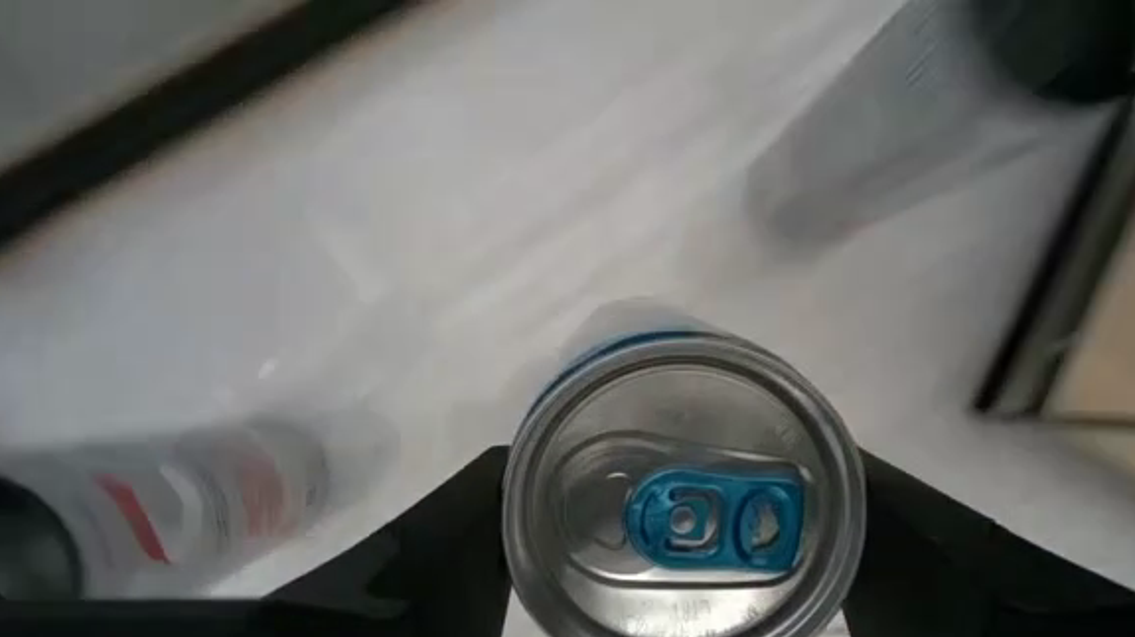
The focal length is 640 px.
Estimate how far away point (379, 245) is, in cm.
29.8
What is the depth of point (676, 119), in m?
0.311
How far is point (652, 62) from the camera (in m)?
0.311
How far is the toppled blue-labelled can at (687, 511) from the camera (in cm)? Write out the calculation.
Physical span ~ 4.8 cm
Opposite edges: (520, 428), (845, 590)
Apparent span = sqrt((845 - 520)**2 + (590 - 428)**2) = 363 px
Depth = focal length * physical span / apparent span = 640 * 4.8 / 363 = 8.5 cm
